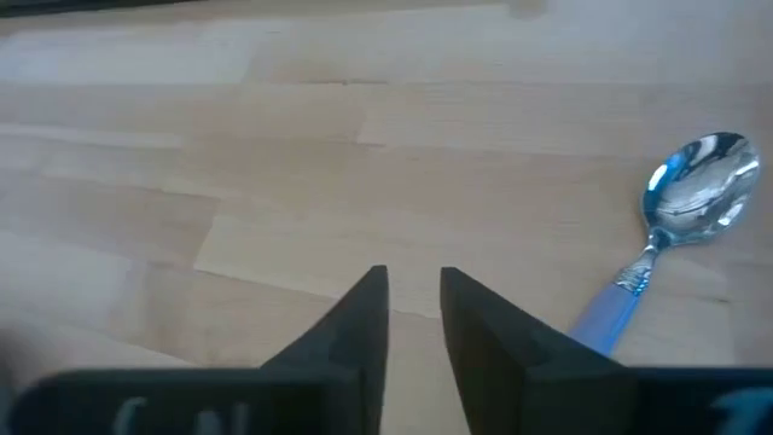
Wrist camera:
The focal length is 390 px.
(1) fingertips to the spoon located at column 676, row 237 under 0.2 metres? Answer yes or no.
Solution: Yes.
